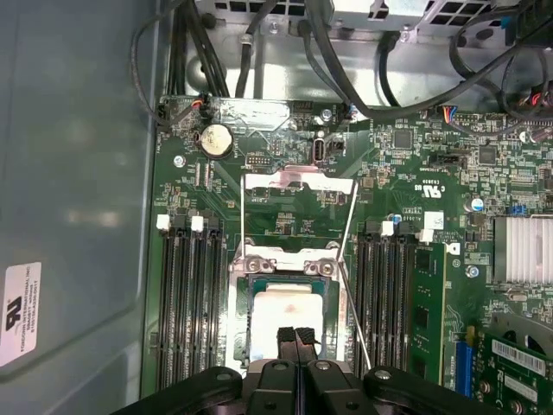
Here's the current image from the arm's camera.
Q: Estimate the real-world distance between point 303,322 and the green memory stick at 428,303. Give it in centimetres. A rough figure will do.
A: 7 centimetres
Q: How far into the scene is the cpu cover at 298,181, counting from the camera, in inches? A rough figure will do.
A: 8 inches
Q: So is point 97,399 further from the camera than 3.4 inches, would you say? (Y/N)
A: Y
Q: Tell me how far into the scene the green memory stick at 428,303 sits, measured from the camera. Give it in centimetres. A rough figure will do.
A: 20 centimetres
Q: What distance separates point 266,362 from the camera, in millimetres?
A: 115 millimetres
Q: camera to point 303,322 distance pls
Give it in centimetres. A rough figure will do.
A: 20 centimetres
